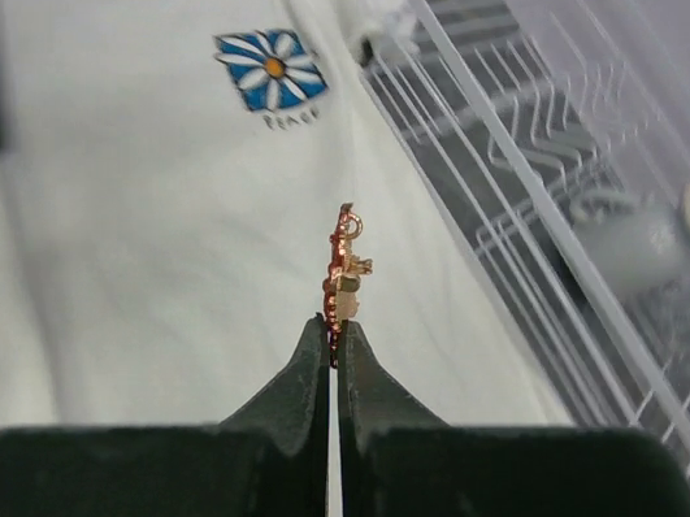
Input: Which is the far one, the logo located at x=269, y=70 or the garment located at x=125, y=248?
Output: The logo.
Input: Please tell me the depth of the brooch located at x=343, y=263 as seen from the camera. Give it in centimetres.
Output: 14.4 centimeters.
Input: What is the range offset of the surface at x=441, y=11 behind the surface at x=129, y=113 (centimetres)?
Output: 21.4 centimeters.
